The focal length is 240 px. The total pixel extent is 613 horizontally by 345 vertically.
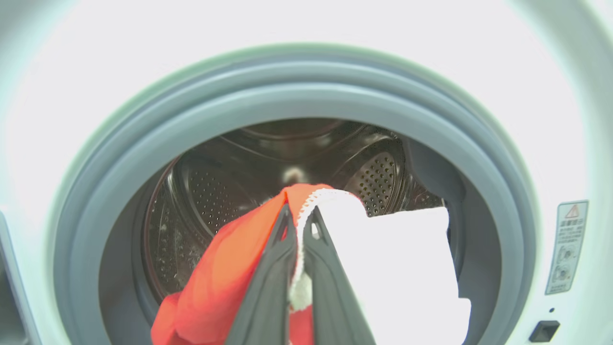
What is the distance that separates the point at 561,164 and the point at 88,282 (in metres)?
0.268

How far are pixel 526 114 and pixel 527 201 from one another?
5.0 cm

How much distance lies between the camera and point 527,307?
6.46 inches

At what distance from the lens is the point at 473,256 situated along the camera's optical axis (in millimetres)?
177

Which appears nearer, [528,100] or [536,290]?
[528,100]

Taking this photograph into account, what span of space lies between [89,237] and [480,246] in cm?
23.9

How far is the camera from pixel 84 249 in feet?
0.356

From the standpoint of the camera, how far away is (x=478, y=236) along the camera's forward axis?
0.163 m

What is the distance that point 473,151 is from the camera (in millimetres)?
116

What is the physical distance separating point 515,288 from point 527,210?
62 mm

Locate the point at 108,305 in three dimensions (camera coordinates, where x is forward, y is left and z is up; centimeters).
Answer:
(14.0, 12.3, -8.6)

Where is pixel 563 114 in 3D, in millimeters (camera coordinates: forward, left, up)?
(118, -138, 28)

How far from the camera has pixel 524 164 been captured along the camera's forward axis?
0.420 feet

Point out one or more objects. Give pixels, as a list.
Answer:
- grey rubber ring [335,96]
- clothes [215,282]

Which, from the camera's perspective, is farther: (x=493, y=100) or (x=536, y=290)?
(x=536, y=290)

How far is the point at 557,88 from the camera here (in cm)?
11.6

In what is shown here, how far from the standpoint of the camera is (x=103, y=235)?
0.111m
